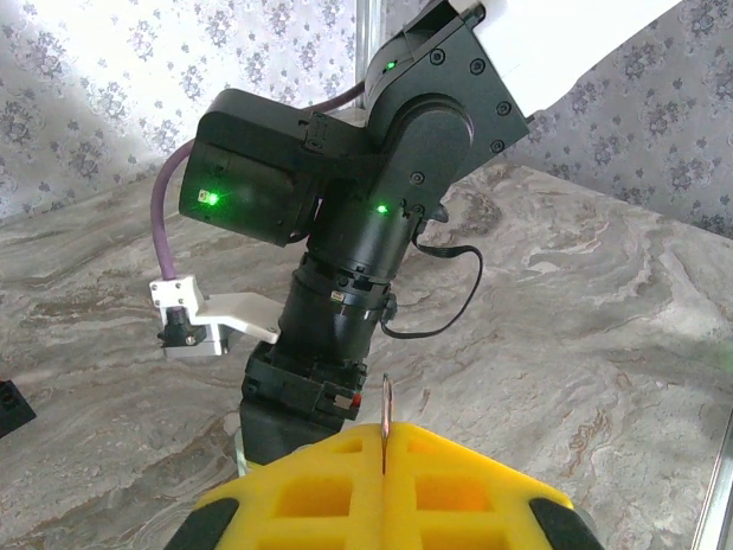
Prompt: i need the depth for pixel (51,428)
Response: 345 mm

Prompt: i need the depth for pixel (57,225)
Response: 554 mm

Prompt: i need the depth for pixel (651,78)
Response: 629 mm

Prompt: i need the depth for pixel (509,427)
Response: 357 mm

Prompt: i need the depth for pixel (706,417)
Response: 367 mm

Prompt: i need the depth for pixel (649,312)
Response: 465 mm

